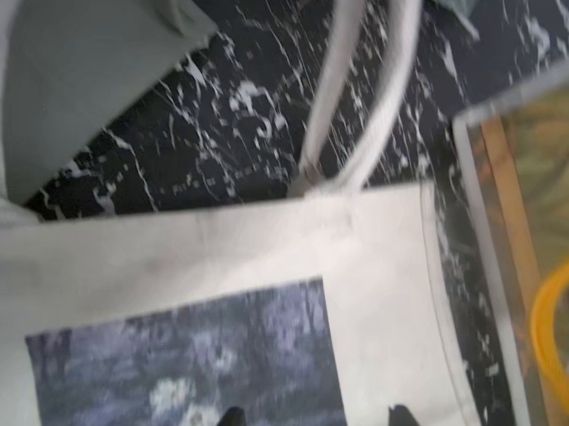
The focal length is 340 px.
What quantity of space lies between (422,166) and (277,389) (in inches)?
7.73

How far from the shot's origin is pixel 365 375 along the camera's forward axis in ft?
0.706

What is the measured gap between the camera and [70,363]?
18.2cm

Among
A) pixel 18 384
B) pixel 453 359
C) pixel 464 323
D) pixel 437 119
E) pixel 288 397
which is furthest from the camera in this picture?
pixel 437 119

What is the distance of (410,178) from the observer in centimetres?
26.8

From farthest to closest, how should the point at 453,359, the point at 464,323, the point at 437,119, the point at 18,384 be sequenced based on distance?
the point at 437,119 > the point at 464,323 > the point at 453,359 > the point at 18,384

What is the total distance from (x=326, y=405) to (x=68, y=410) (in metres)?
0.143

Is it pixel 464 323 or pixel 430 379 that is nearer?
pixel 430 379

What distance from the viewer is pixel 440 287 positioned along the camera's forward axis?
0.792ft

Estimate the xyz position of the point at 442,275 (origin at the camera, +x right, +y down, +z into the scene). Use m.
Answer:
(0.122, 0.045, 0.244)

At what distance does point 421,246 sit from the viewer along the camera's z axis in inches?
9.49

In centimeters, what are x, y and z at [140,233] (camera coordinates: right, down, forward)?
(-8.2, 1.2, 20.3)

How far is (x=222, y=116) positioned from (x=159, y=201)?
0.226 feet

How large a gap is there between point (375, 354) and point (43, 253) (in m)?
0.201

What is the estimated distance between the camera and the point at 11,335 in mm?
176

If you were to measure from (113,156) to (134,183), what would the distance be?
0.064 feet

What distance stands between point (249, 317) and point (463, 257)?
18.5 cm

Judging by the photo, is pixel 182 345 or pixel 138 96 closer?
pixel 182 345

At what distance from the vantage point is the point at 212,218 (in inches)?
8.43

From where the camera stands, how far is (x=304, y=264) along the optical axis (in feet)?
0.712

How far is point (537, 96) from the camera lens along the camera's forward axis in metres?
0.230

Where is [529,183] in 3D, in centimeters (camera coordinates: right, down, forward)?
(18.8, -2.1, 23.9)

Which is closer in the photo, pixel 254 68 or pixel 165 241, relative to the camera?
pixel 165 241
